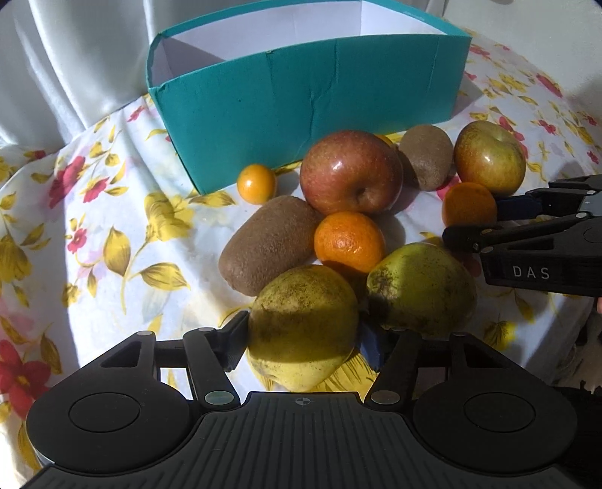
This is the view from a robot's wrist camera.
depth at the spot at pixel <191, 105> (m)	0.152
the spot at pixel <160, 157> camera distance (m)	0.255
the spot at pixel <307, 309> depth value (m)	0.113
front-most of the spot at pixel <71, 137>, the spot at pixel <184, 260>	spot at pixel <184, 260>
